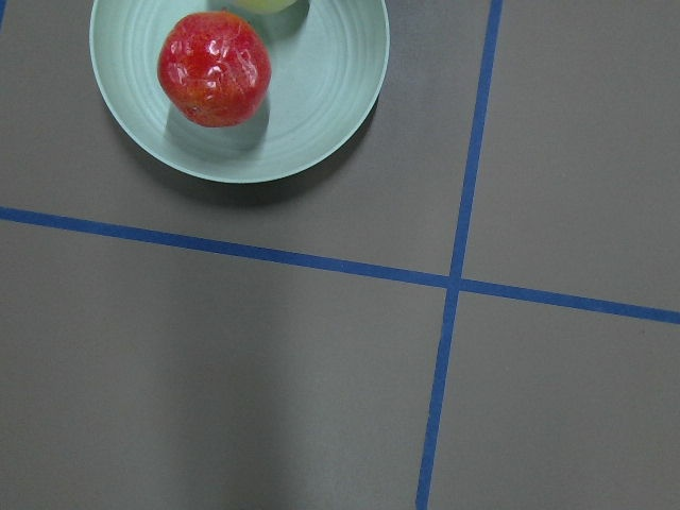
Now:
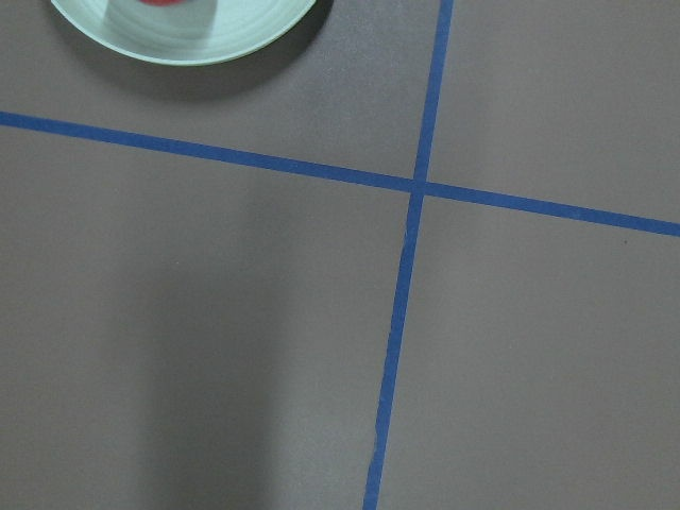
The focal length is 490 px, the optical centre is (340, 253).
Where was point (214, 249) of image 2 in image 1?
[267, 343]
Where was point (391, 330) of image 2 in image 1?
[430, 417]
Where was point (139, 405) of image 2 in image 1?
[201, 488]
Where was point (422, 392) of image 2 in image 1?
[458, 473]
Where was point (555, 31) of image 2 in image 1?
[579, 136]
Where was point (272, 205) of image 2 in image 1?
[321, 302]
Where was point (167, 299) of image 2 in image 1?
[225, 390]
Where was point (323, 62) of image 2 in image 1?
[366, 168]
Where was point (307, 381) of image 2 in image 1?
[354, 465]
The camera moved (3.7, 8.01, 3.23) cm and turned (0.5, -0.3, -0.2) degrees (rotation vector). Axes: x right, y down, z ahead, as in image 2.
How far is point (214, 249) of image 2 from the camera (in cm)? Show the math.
Same point in image 1: (267, 343)
Lens distortion: small
Corrected for the turn = (267, 343) rotated by (-0.5, 0.3, 0.2) degrees = (269, 347)
Parallax in y = 347 - 249 = 98 px
Pixels from centre = 347 - 253 = 94 px
Depth = (focal length * move down - pixels from centre * move ahead) / parallax = (490 * 8.01 - 94 * 3.23) / 98 = (3924.9 - 303.62) / 98 = 3621.28 / 98 = 37.0 cm
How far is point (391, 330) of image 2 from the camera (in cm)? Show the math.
Same point in image 1: (430, 417)
Lens distortion: small
Corrected for the turn = (430, 417) rotated by (-0.5, 0.3, 0.2) degrees = (432, 422)
Parallax in y = 422 - 330 = 92 px
Pixels from centre = 422 - 253 = 169 px
Depth = (focal length * move down - pixels from centre * move ahead) / parallax = (490 * 8.01 - 169 * 3.23) / 92 = (3924.9 - 545.87) / 92 = 3379.03 / 92 = 36.7 cm
